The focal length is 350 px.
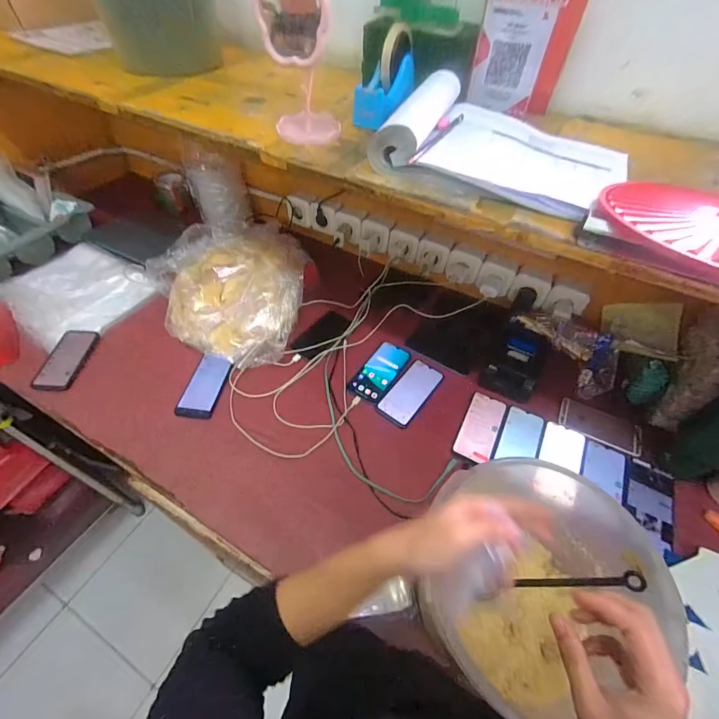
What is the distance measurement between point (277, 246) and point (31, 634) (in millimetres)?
1421

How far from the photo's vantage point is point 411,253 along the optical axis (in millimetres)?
924

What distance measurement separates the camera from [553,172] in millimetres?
504

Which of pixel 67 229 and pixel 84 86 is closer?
pixel 84 86

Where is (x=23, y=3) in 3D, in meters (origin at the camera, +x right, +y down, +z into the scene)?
(-0.778, -0.825, 0.821)

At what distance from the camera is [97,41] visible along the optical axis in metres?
0.874

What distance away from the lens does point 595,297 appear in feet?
2.773

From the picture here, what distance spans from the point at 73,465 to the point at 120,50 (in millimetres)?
1039

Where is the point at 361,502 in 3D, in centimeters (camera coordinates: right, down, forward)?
(0.3, 25.3, 62.8)

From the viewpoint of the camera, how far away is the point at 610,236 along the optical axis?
402mm

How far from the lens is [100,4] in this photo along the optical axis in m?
0.634

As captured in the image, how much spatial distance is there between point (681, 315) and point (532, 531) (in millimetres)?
520

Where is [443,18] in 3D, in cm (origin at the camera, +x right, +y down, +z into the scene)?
(13.7, -55.3, 57.4)

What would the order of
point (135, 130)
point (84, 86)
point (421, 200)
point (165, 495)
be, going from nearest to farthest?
point (421, 200) < point (165, 495) < point (84, 86) < point (135, 130)

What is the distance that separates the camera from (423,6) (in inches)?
22.74

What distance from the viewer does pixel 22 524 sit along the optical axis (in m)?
1.173

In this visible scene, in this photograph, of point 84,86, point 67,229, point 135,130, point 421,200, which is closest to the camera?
point 421,200

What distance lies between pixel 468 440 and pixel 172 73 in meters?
0.961

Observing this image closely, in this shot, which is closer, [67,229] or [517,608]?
[517,608]

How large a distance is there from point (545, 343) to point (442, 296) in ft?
1.251

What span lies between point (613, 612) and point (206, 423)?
66.6cm

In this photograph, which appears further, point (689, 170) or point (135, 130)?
point (135, 130)

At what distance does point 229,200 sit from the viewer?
1.057 meters
